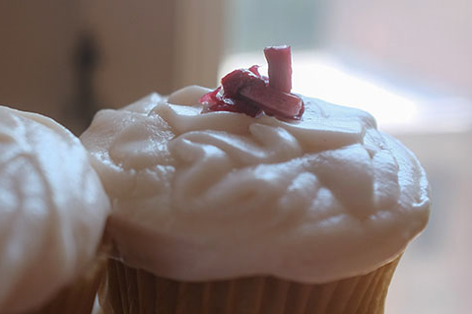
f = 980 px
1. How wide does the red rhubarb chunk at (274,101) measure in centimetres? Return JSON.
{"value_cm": 0.6}
